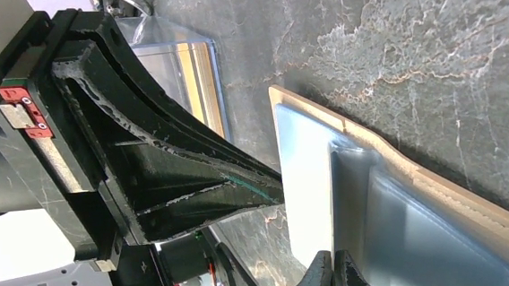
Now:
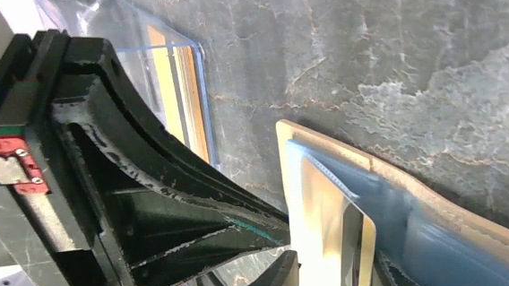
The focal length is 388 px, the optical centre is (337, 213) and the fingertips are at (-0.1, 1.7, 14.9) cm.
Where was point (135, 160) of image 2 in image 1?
[127, 113]
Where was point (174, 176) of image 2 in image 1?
[167, 132]
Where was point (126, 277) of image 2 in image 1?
[134, 223]
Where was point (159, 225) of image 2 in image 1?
[163, 180]
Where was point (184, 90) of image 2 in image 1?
[203, 83]
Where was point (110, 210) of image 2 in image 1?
[113, 160]
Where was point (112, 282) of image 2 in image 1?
[122, 228]
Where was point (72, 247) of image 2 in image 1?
[79, 189]
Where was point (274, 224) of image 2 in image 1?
[268, 182]
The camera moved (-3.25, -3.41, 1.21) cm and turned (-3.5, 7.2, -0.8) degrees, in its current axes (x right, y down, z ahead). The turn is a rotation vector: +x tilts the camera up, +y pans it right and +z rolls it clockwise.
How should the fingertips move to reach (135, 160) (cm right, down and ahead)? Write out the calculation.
Match in image 1: (127, 113)
Lens distortion: small
Without the rotation = (127, 113) rotated by (3.5, -7.2, 0.8) degrees = (56, 74)
Disparity in y = 74 - 160 = -86 px
Pixels from centre = 74 - 213 = -139 px
Depth = (focal length * move down - pixels from centre * move ahead) / disparity = (388 * (-3.41) - (-139) * 1.21) / (-86) = (-1323.08 - (-168.19)) / (-86) = -1154.89 / (-86) = 13.4 cm
Right of the camera = (x - centre x) * depth / focal length = (135 - 337) * 13.4 / 388 = -7.0 cm
Down from the camera = (y - centre y) * depth / focal length = (160 - 213) * 13.4 / 388 = -1.8 cm
Offset = (right, down, depth) - fingertips = (-7.0, -1.8, 13.4) - (-0.1, 1.7, 14.9) = (-6.9, -3.5, -1.5) cm
Would closing now pinch that exact spot? no
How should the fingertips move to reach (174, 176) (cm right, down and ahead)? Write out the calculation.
Match in image 1: (167, 132)
Lens distortion: small
Without the rotation = (167, 132) rotated by (3.5, -7.2, 0.8) degrees = (103, 98)
Disparity in y = 98 - 176 = -78 px
Pixels from centre = 98 - 213 = -115 px
Depth = (focal length * move down - pixels from centre * move ahead) / disparity = (388 * (-3.41) - (-115) * 1.21) / (-78) = (-1323.08 - (-139.15)) / (-78) = -1183.93 / (-78) = 15.2 cm
Right of the camera = (x - centre x) * depth / focal length = (174 - 337) * 15.2 / 388 = -6.4 cm
Down from the camera = (y - centre y) * depth / focal length = (176 - 213) * 15.2 / 388 = -1.4 cm
Offset = (right, down, depth) - fingertips = (-6.4, -1.4, 15.2) - (-0.1, 1.7, 14.9) = (-6.3, -3.1, 0.3) cm
Would closing now pinch that exact spot? no
